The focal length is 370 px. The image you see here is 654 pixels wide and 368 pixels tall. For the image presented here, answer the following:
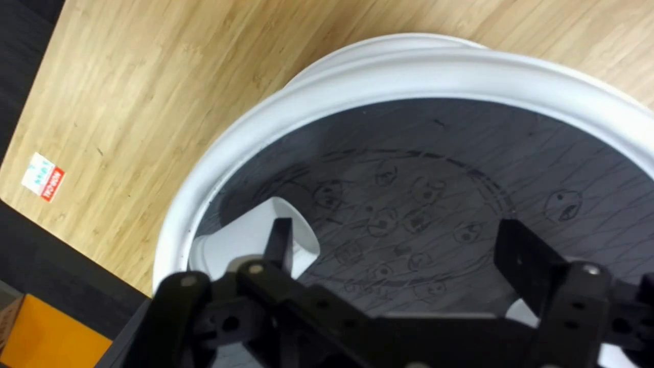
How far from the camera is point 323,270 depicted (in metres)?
0.202

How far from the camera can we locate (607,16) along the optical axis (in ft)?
0.930

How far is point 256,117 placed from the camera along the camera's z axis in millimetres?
163

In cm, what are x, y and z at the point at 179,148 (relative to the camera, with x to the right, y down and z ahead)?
(-14.8, -3.7, 37.6)

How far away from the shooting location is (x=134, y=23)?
331 millimetres

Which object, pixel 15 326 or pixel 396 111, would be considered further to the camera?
pixel 15 326

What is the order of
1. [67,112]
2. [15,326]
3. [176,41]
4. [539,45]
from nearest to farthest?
[539,45] < [176,41] < [67,112] < [15,326]

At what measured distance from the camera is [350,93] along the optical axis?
151mm

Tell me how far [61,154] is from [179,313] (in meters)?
0.395

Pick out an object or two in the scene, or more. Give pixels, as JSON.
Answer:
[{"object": "lone can", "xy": [234, 245]}]

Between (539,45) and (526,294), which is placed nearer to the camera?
(526,294)

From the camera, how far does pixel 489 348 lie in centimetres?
8.5

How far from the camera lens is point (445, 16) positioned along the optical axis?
11.71 inches

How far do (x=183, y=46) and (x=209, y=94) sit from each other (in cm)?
4.6

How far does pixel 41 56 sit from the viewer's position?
119.6cm

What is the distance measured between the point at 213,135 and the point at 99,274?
5.119 ft

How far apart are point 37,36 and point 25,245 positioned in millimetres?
899

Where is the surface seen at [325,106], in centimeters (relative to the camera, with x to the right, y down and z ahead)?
(-0.1, -3.3, 15.4)
